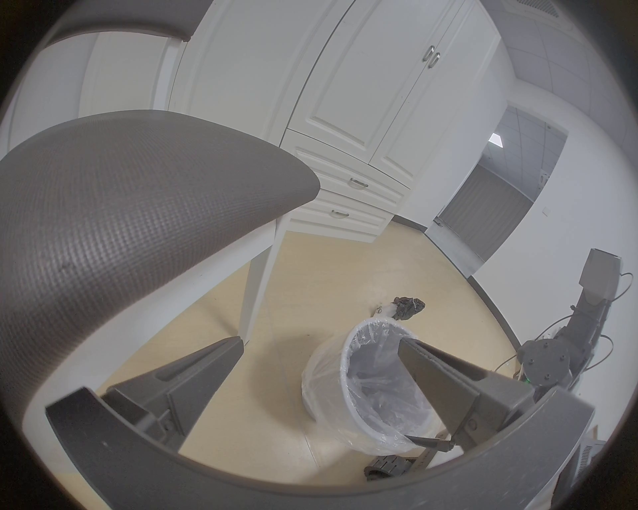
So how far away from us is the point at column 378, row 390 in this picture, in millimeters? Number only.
318

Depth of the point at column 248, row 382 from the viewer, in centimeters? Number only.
32.7

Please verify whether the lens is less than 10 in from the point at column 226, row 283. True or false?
False

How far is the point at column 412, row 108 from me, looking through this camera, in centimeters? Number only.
55.5

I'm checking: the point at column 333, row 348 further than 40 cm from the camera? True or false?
False

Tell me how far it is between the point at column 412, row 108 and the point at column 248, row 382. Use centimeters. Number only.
113.2

